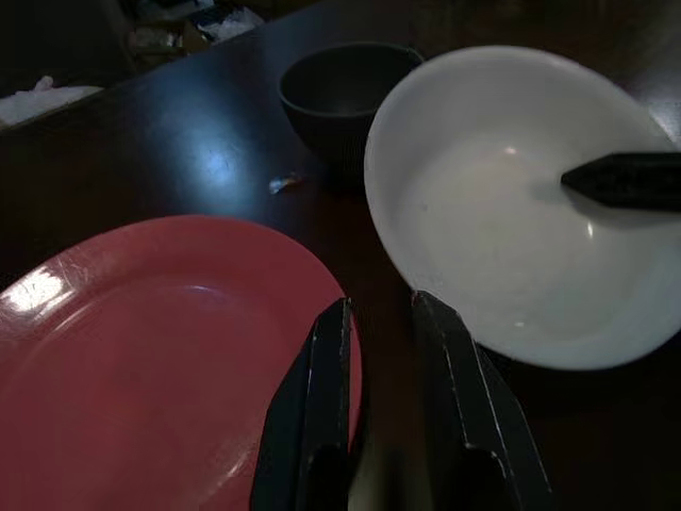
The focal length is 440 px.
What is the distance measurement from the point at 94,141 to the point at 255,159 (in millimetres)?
156

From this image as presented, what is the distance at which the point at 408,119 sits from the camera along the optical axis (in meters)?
0.197

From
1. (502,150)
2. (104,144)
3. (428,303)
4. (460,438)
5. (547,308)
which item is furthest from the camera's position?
(104,144)

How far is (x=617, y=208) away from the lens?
0.201 metres

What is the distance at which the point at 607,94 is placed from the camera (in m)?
0.199

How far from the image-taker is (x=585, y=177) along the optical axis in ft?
0.674

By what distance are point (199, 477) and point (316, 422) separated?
135 millimetres

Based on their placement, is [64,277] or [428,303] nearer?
[428,303]

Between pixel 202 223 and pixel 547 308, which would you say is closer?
pixel 547 308

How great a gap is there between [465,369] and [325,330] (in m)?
0.029

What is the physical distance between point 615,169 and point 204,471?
22.3 cm

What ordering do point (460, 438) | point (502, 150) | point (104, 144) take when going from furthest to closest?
point (104, 144), point (502, 150), point (460, 438)

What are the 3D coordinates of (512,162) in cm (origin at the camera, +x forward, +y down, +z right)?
(22.0, -4.6, 8.7)

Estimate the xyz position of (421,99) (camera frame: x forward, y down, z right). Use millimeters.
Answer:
(199, -71, 37)

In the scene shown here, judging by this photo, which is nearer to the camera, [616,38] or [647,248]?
[647,248]

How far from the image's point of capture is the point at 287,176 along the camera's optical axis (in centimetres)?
30.9

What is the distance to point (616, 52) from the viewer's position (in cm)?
38.0

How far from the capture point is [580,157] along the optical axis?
0.698ft

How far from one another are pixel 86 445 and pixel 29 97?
3.148 feet

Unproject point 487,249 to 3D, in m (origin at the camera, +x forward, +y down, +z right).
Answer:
(0.202, -0.001, 0.069)

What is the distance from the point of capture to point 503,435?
2.60 inches

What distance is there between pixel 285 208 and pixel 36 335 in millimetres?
154

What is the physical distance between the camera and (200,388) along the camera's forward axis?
19.8 cm
